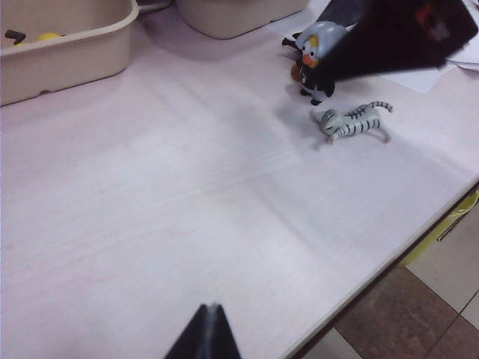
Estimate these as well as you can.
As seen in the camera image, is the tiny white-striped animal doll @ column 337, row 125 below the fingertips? No.
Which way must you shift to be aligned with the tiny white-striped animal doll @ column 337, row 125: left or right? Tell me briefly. Easy: right.
